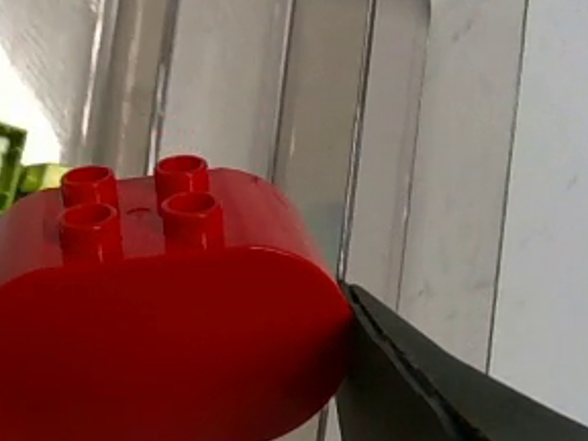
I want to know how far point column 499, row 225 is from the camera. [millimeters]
343 millimeters
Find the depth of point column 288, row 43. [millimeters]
357 millimeters
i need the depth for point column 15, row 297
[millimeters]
113 millimeters
